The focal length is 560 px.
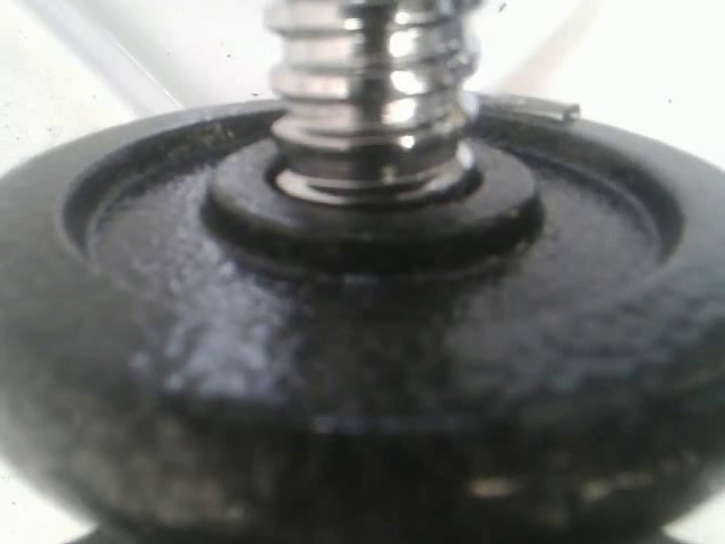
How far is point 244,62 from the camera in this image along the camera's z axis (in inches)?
8.17

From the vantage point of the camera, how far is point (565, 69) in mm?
233

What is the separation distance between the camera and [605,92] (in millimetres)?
234

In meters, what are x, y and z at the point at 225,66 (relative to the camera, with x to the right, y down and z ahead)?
(-0.049, -0.066, 0.206)

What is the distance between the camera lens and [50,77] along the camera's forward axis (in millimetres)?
199

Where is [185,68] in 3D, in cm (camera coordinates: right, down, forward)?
(-6.4, -6.5, 20.4)

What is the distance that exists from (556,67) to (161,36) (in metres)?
0.156

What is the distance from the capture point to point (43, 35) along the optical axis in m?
0.199

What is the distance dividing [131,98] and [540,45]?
161 mm

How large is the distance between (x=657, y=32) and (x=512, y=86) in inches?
2.83

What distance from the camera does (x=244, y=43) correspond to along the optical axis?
0.209m

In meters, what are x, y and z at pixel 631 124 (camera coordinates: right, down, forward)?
(0.113, -0.051, 0.234)

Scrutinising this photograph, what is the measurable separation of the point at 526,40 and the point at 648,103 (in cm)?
5.9

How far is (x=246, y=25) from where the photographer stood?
20.9cm

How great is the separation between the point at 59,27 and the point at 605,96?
212 mm

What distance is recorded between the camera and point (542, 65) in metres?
0.231

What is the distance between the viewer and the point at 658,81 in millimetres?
238
